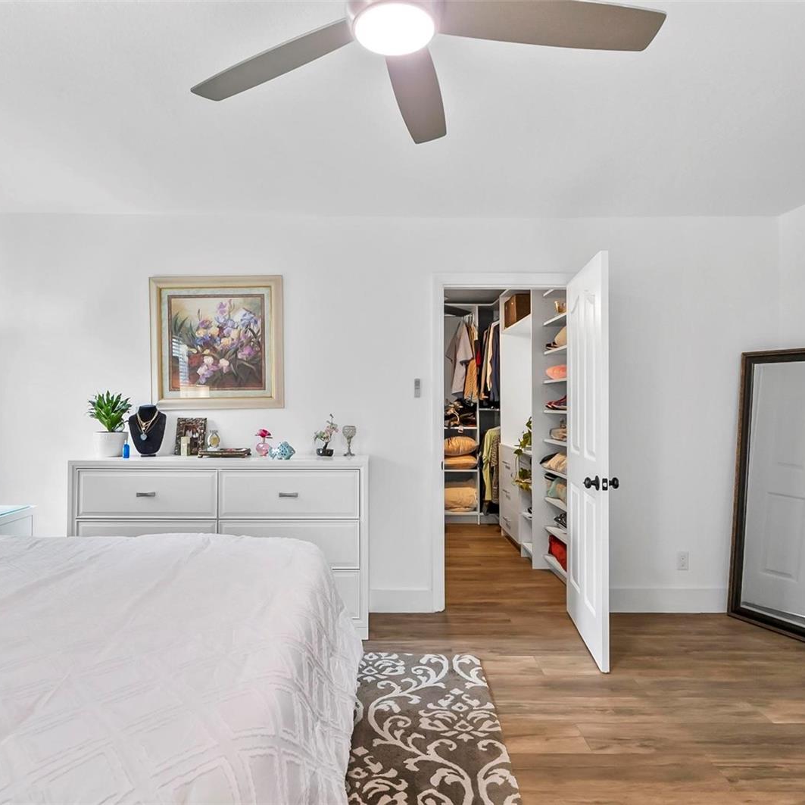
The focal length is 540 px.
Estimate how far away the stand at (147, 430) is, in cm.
318.5
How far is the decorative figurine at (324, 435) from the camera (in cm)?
320.5
